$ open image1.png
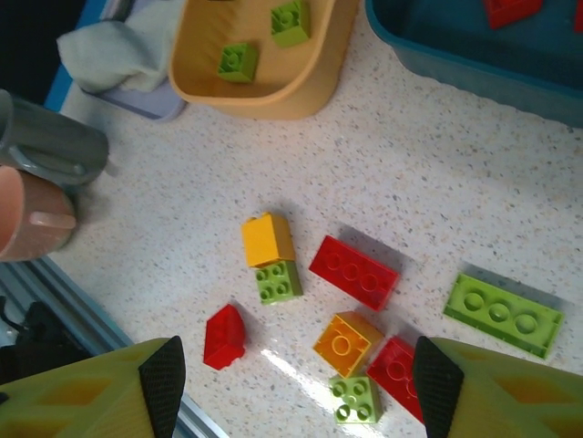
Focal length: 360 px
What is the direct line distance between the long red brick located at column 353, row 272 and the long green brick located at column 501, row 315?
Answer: The long red brick located at column 353, row 272 and the long green brick located at column 501, row 315 sit about 101 mm from each other.
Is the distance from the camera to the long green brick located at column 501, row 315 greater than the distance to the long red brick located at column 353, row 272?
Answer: no
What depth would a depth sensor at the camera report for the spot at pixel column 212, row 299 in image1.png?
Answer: The spot at pixel column 212, row 299 in image1.png is at a depth of 351 mm.
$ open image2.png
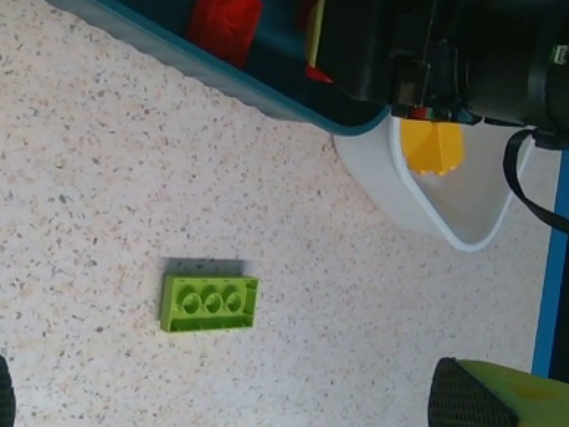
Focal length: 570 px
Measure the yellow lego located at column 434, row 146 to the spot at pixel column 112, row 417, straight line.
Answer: The yellow lego located at column 434, row 146 and the spot at pixel column 112, row 417 are 301 mm apart.
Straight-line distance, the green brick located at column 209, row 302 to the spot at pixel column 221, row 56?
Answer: The Euclidean distance from the green brick located at column 209, row 302 to the spot at pixel column 221, row 56 measures 143 mm.
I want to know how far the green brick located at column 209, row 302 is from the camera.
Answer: The green brick located at column 209, row 302 lies at roughly 342 mm from the camera.
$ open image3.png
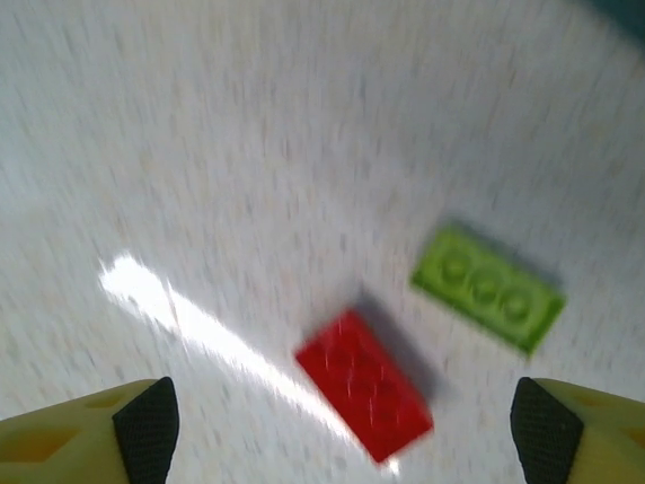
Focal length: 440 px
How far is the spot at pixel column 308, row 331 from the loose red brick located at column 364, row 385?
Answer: Going straight from the spot at pixel column 308, row 331 to the loose red brick located at column 364, row 385 covers 40 mm.
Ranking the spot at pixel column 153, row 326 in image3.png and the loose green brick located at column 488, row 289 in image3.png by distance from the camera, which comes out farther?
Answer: As for the spot at pixel column 153, row 326 in image3.png and the loose green brick located at column 488, row 289 in image3.png, the farther away is the spot at pixel column 153, row 326 in image3.png.
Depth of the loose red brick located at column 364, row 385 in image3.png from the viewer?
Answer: The distance from the camera to the loose red brick located at column 364, row 385 in image3.png is 194 mm.
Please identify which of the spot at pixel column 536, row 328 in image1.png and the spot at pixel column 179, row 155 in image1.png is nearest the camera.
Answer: Comparing the spot at pixel column 536, row 328 in image1.png with the spot at pixel column 179, row 155 in image1.png, the nearer to the camera is the spot at pixel column 536, row 328 in image1.png.
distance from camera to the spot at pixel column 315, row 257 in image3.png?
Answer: The range from the camera to the spot at pixel column 315, row 257 in image3.png is 216 mm.
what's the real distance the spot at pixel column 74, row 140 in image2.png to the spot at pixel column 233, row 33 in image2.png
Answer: Taking depth into account, the spot at pixel column 74, row 140 in image2.png and the spot at pixel column 233, row 33 in image2.png are 107 mm apart.
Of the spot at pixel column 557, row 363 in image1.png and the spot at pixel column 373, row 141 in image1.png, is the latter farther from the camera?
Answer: yes
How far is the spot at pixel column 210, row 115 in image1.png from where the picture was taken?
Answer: The spot at pixel column 210, row 115 in image1.png sits 392 mm from the camera.
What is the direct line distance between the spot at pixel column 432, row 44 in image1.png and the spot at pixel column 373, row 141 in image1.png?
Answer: From the spot at pixel column 432, row 44 in image1.png to the spot at pixel column 373, row 141 in image1.png it is 90 mm.
